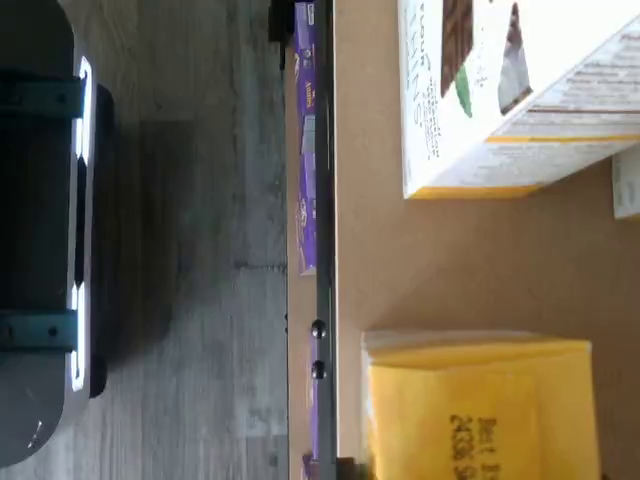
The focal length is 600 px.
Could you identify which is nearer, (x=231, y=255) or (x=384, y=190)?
(x=384, y=190)

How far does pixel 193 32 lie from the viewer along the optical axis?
1008 mm

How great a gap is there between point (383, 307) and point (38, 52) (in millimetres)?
559

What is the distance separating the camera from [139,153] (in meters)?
0.98

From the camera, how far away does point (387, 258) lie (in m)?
0.26

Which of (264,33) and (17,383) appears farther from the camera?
(264,33)

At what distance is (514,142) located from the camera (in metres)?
0.17

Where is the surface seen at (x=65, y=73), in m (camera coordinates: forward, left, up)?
(0.646, 0.280, 0.188)

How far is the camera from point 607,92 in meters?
0.13

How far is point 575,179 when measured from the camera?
27.1cm

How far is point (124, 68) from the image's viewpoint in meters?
0.99

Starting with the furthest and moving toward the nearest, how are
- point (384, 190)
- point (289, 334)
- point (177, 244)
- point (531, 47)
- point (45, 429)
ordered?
point (177, 244) → point (289, 334) → point (45, 429) → point (384, 190) → point (531, 47)

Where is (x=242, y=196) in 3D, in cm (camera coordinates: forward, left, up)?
(98.7, 14.1, 8.9)

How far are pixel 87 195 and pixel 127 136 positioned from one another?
1.039 ft

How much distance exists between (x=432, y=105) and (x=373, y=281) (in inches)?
3.24

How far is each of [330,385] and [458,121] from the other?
15.2 cm

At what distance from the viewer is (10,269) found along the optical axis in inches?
24.45

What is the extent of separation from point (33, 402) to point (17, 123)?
11.24 inches

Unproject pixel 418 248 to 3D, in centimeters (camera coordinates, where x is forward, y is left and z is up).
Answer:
(26.1, -3.9, 0.1)

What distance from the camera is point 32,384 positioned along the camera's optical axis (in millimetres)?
612

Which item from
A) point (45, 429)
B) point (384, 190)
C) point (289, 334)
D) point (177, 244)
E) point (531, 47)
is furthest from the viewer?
point (177, 244)

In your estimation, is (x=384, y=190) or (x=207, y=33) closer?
(x=384, y=190)

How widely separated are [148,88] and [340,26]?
0.80 meters
